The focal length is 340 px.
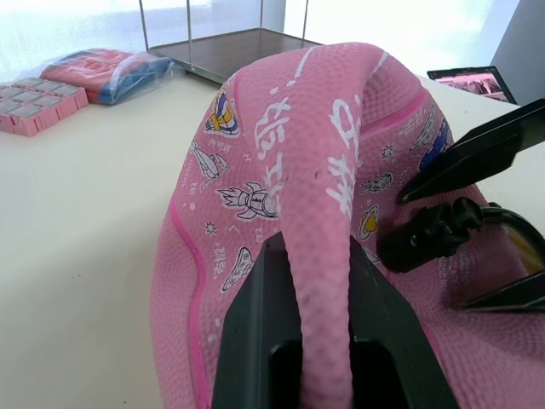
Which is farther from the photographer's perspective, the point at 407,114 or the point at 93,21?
the point at 93,21

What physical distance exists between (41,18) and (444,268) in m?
0.540

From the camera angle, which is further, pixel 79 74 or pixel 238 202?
pixel 79 74

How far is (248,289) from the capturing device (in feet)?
0.210

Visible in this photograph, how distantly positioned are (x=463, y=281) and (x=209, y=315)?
0.110 metres

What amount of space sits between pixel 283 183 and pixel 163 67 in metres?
0.488

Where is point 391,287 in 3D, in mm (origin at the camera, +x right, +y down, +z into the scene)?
(23, 16, 65)

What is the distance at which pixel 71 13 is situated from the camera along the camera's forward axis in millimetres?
451

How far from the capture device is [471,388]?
10.0cm

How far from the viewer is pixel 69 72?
39.6 centimetres

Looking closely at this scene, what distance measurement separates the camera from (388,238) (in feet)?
0.488

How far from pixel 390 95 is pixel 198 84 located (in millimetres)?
408

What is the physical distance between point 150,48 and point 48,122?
9.79 inches

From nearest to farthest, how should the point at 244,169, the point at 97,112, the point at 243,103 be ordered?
the point at 243,103 < the point at 244,169 < the point at 97,112

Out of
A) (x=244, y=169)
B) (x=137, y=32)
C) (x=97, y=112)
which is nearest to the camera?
(x=244, y=169)

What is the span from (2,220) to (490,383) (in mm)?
287

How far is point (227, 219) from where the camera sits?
0.128 metres

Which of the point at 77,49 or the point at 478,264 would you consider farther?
the point at 77,49

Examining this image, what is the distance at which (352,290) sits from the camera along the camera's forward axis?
0.063 m

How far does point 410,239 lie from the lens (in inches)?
5.51

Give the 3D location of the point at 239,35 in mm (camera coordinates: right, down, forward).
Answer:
(-67, -333, 658)

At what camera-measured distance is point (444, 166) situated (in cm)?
14.1

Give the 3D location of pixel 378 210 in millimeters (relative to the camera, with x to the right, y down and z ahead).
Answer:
(44, 3, 142)
